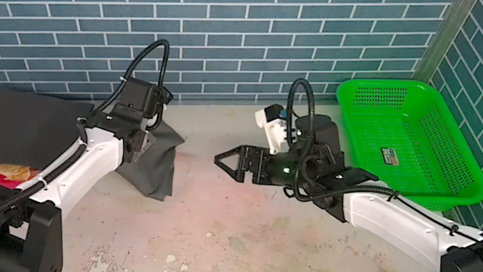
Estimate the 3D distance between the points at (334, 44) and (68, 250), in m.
0.805
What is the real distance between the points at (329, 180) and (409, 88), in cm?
64.4
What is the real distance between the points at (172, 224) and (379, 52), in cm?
68.7
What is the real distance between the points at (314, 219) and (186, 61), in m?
0.502
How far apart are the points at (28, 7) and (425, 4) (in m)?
0.924
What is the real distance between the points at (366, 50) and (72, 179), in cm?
88.2
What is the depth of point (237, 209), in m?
1.034
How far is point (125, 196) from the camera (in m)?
1.048
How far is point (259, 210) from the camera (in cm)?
102.4
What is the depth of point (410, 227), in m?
0.547
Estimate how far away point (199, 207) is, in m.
1.041
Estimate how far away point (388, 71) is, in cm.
119.5
